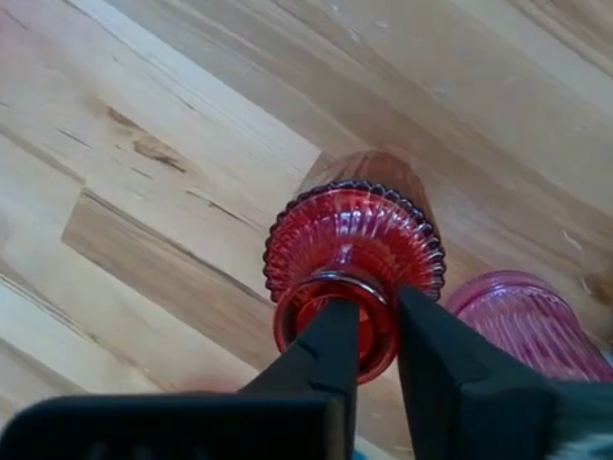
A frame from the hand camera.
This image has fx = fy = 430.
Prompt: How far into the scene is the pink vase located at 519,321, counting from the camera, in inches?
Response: About 6.9 inches

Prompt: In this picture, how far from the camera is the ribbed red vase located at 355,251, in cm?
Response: About 12.1 centimeters

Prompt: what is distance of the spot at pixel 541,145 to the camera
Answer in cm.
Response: About 19.4 centimeters

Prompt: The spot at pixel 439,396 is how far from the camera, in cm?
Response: About 6.9 centimeters

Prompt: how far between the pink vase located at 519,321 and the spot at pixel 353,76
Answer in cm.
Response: About 13.4 centimeters

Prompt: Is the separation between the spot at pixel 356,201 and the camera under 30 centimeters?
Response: Yes

